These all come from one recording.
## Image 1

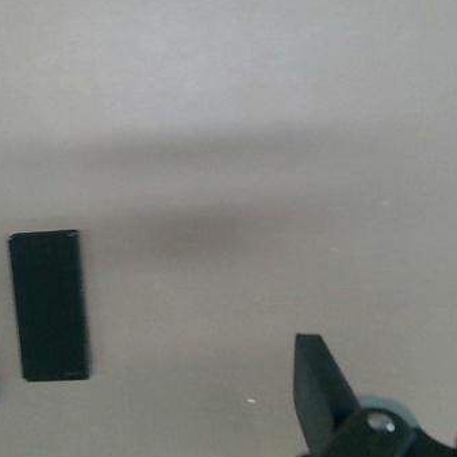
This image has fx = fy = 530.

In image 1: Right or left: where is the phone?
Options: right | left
left
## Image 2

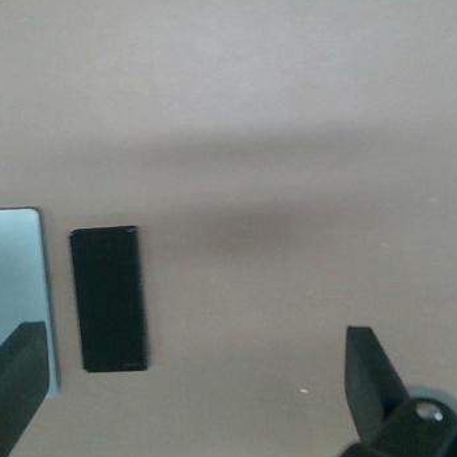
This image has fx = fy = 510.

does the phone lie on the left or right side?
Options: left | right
left
